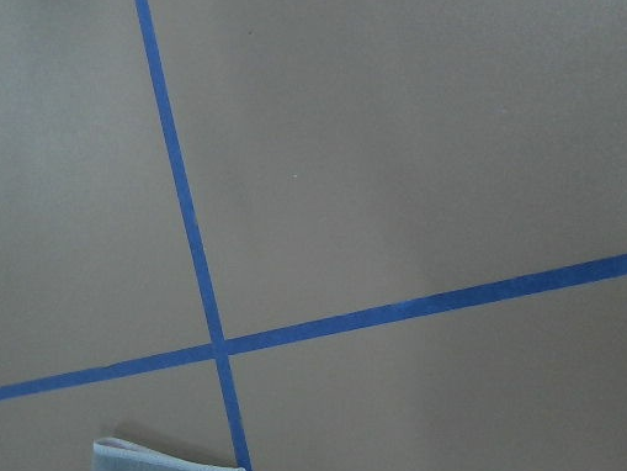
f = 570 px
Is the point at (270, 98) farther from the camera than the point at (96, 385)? Nope.
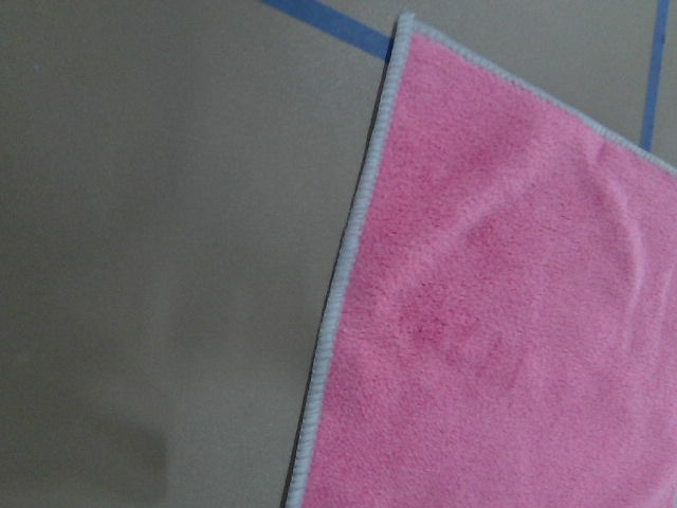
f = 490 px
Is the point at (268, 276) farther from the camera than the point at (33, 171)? Yep.
